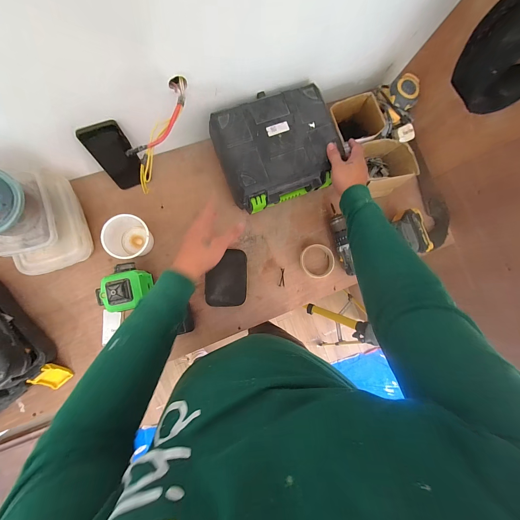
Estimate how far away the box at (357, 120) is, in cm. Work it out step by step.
Edges: (338, 133), (383, 115)
Real size ≈ 12.8 cm
Size in the image = √((383 − 338)² + (133 − 115)²) = 48 px
Focal length ≈ 250 px
Distance = focal length × real size ÷ size in the image = 250 × 12.8 ÷ 48 = 66.7 cm
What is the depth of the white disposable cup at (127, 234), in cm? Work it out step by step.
Edges: (100, 239), (154, 239)
Real size ≈ 12.4 cm
Size in the image = 154 − 100 = 54 px
Distance = focal length × real size ÷ size in the image = 250 × 12.4 ÷ 54 = 57.4 cm
